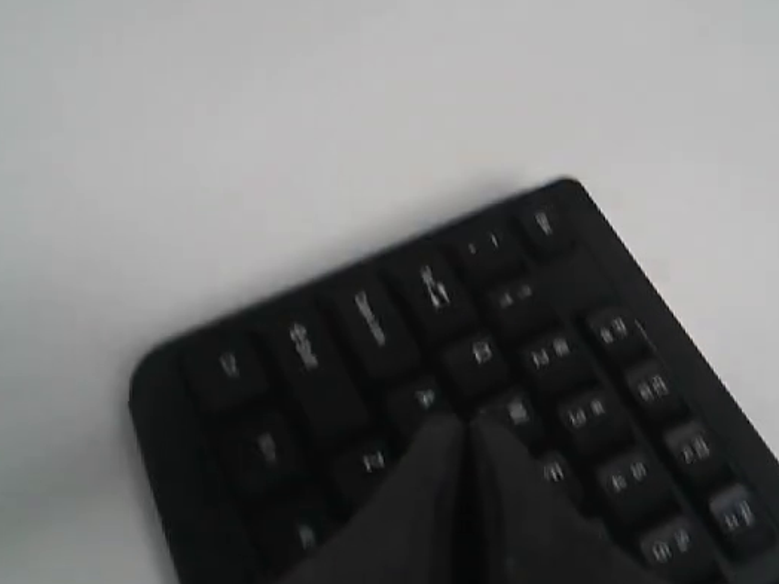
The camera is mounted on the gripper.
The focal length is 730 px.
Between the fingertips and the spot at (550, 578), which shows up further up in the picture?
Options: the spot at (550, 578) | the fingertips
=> the fingertips
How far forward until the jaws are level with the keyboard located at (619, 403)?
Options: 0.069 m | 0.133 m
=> 0.069 m
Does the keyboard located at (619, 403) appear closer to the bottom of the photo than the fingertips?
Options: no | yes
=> no
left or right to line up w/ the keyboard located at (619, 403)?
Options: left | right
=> right
